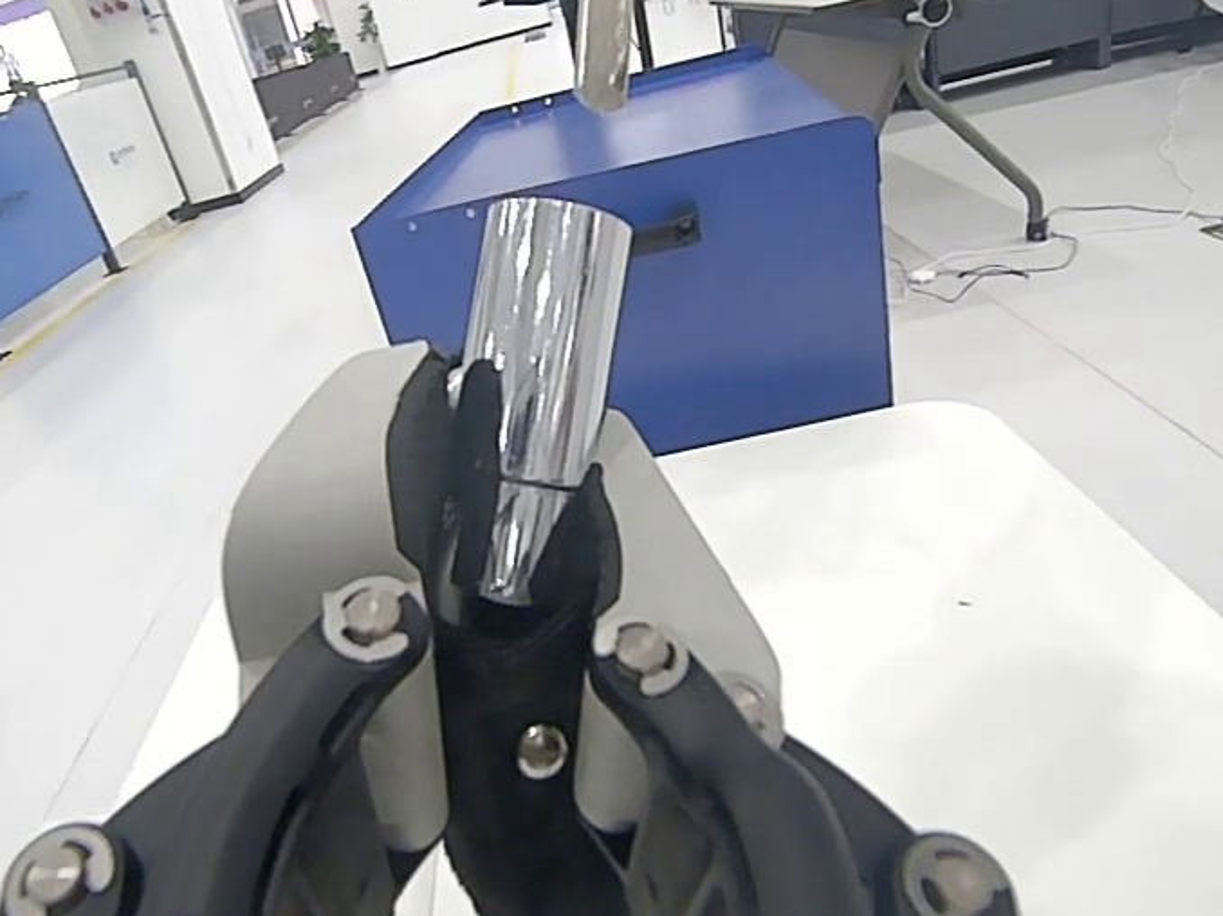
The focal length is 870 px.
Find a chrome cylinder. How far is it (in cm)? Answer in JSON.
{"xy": [551, 278], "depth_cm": 11.7}
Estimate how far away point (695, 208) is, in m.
0.654
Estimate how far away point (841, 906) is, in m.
0.066
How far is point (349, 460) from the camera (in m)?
0.100
